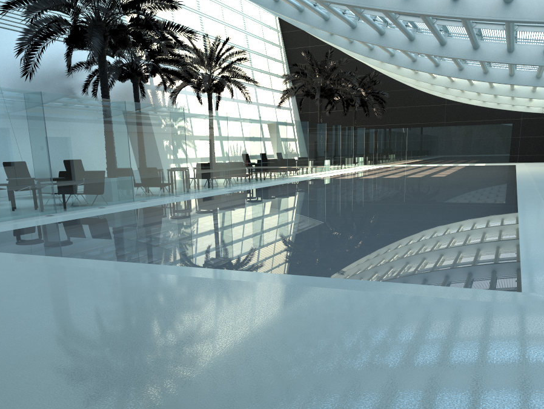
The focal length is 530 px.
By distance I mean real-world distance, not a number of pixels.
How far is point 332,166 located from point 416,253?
81.8ft

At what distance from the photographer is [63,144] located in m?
12.5

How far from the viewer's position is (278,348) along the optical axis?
3.40 meters

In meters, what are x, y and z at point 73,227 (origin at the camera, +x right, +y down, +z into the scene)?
(-3.81, 0.43, 10.14)

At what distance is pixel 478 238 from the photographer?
7765 millimetres

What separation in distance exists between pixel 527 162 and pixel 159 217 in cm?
3387

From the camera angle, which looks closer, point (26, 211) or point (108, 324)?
point (108, 324)

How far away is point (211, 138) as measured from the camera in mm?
18770

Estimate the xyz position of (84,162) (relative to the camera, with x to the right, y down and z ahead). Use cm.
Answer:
(-457, -100, 1314)

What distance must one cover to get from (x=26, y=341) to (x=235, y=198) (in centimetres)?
1225

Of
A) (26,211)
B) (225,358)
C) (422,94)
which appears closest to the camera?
(225,358)

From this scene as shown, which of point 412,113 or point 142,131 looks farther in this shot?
point 412,113

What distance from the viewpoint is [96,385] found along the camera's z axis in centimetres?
287

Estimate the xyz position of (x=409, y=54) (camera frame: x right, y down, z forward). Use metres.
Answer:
(5.30, -5.67, 21.77)

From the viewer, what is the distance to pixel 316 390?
275 cm

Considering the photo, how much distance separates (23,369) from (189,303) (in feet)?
5.38

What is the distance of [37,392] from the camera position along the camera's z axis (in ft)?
9.16

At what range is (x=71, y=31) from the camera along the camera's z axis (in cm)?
1514

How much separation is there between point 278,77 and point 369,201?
100 feet

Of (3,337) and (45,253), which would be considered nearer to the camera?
(3,337)

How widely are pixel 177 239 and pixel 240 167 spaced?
12.5 meters

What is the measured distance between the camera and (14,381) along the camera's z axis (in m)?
2.95

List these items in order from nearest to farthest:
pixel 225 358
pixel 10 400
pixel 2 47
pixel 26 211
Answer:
pixel 10 400 → pixel 225 358 → pixel 26 211 → pixel 2 47
